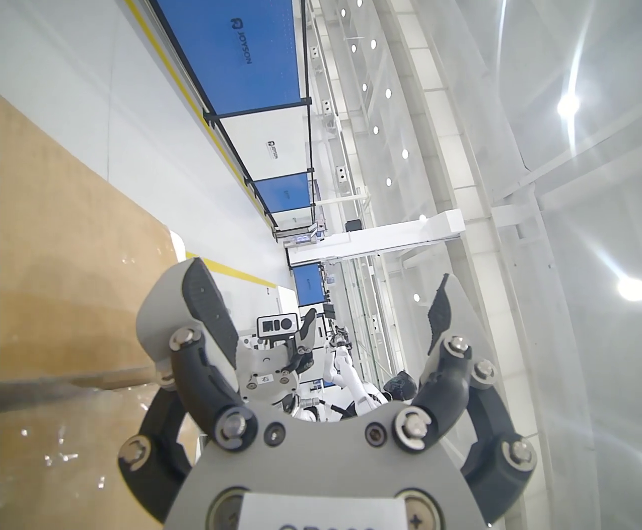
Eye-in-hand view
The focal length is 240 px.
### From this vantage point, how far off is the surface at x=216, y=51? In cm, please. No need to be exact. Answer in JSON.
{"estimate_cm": 188}

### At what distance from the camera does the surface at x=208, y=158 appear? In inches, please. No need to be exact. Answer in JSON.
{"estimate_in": 97}

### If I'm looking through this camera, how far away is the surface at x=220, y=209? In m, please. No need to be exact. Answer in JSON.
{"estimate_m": 2.62}

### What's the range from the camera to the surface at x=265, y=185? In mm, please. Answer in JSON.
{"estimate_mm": 4002}

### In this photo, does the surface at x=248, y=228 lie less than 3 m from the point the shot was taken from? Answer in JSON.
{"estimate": false}

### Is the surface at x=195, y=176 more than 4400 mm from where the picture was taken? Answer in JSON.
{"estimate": false}

